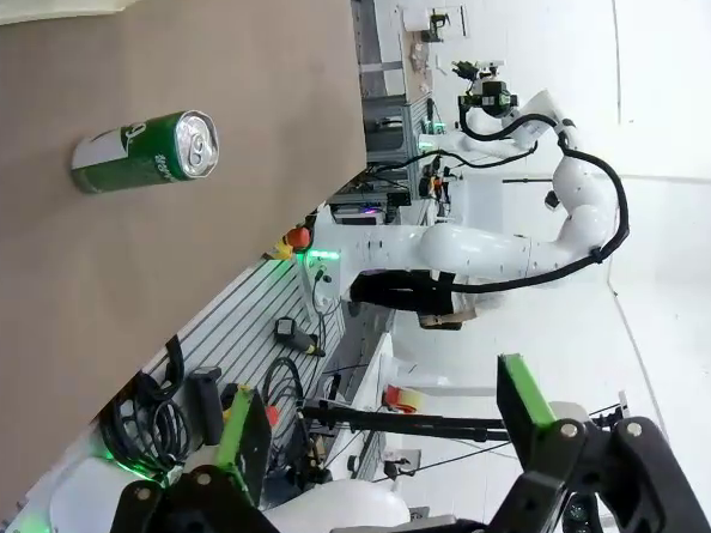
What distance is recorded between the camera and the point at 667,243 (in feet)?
13.355

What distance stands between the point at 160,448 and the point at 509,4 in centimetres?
454.5

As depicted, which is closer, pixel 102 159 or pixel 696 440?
pixel 102 159

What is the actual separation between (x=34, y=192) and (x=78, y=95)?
0.320ft

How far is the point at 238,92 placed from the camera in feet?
1.836

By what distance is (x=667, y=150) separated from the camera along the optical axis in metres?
3.647

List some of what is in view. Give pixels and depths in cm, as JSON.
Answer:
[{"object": "green can", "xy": [145, 155], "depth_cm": 28.0}]

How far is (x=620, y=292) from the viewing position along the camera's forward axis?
423.5 cm

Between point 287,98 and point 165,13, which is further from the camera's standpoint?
point 287,98

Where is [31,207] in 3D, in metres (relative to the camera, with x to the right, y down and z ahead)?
(-0.261, -0.047, 0.279)

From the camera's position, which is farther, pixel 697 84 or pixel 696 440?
pixel 697 84

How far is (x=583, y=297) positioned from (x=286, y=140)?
4476mm

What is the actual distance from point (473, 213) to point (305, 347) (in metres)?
1.872

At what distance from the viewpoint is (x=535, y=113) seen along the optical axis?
990 mm

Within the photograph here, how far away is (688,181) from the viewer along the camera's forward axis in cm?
367.9

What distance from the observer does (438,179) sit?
297.3cm

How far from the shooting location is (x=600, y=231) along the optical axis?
2.803 ft

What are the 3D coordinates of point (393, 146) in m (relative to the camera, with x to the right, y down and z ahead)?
(0.239, -0.766, 2.701)
